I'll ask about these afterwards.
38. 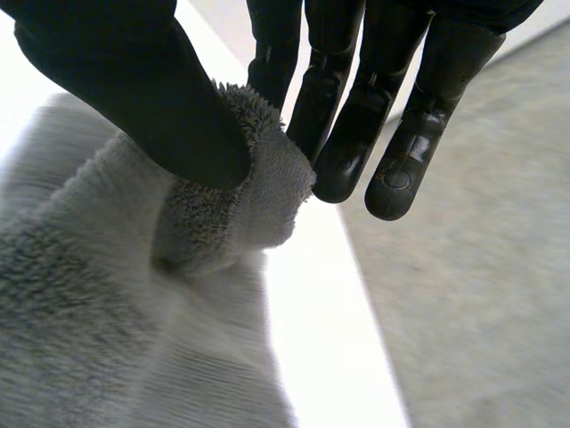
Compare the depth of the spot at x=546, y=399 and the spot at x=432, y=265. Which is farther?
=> spot at x=432, y=265
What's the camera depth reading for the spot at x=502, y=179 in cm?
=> 62.1
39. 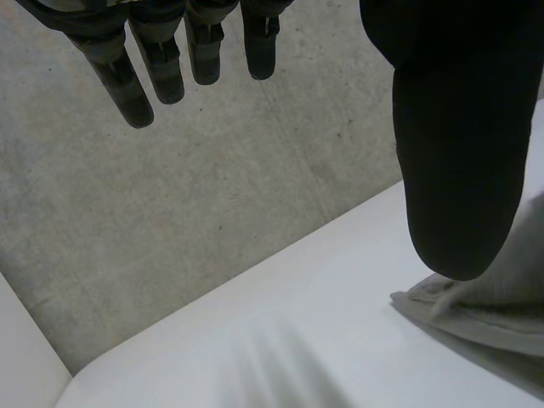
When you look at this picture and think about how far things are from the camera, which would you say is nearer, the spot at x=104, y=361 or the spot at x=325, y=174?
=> spot at x=104, y=361
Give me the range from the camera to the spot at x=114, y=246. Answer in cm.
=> 60.6
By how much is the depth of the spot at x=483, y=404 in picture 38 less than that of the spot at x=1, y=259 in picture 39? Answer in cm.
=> 7.4
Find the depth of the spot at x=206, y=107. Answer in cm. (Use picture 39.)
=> 63.2
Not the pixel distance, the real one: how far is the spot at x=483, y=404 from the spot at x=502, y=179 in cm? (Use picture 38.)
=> 37.0
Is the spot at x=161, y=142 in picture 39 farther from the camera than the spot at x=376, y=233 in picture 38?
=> nope
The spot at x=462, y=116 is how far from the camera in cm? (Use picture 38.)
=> 72.7
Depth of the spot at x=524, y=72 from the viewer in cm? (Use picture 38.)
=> 69.6
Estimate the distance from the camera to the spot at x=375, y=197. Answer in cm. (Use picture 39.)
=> 71.2
